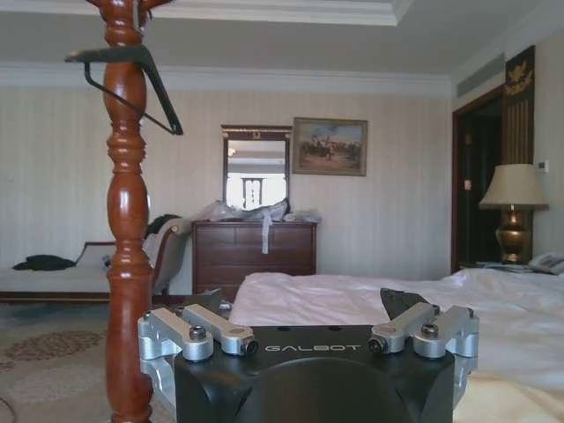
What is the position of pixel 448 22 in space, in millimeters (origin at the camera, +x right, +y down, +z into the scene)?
(1334, -1579, 2802)

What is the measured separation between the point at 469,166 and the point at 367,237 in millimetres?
1326

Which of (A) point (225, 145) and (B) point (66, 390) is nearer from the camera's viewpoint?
(B) point (66, 390)

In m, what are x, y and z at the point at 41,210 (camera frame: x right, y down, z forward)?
(-2.572, -0.066, 3.655)

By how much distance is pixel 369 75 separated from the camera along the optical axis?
380.7 centimetres

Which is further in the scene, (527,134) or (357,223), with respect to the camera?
(357,223)

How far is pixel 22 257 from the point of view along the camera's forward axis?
3.64 m

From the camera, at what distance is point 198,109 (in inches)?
147.22

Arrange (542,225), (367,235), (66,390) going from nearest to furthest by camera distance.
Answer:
(66,390) → (542,225) → (367,235)

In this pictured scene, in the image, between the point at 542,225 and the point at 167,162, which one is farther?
the point at 167,162

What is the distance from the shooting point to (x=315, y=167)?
12.429 ft

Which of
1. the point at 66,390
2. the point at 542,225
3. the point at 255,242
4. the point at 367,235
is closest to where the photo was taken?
the point at 66,390

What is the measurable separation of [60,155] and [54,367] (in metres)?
2.42

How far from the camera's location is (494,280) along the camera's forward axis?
155.9 centimetres

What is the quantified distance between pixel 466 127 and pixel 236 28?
2593 mm

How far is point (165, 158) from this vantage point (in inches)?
146.45

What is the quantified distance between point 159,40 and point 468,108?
10.098ft

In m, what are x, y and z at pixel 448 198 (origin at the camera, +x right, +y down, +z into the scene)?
(1.831, -0.197, 3.866)

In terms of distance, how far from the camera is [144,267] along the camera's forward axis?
0.71 meters

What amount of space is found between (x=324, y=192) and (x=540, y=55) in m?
2.14

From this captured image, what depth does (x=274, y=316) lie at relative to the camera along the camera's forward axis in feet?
3.51

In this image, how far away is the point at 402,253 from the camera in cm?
383.8

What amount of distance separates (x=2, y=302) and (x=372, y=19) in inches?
168.25
